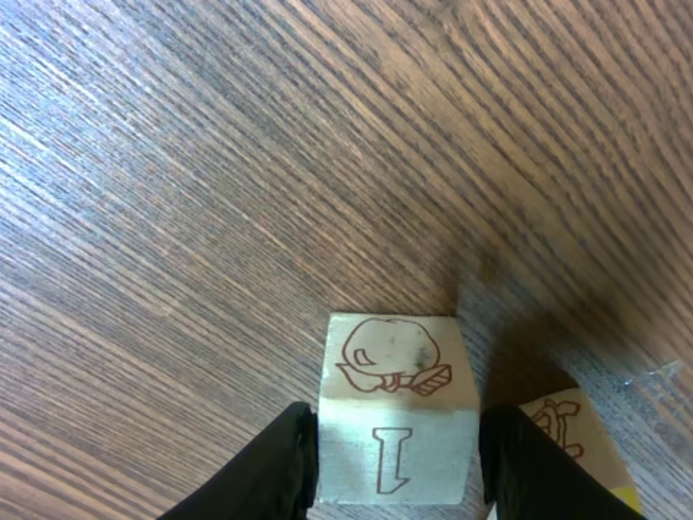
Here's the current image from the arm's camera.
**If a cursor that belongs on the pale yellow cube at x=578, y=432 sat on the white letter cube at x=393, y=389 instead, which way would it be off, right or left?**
left

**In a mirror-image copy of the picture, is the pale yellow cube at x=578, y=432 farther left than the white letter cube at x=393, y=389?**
yes

